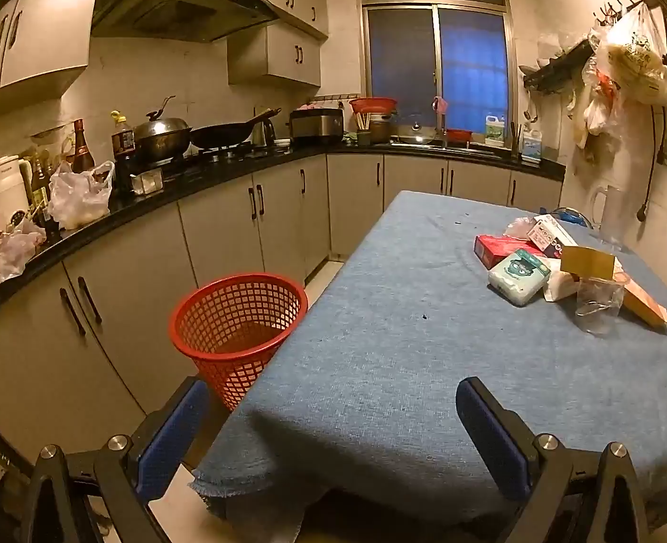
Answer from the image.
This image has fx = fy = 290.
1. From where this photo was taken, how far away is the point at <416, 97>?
That's 184.2 centimetres.
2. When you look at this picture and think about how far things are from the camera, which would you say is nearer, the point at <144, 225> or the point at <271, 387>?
It's the point at <271, 387>.
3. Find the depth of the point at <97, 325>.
Looks like 53.2 centimetres.
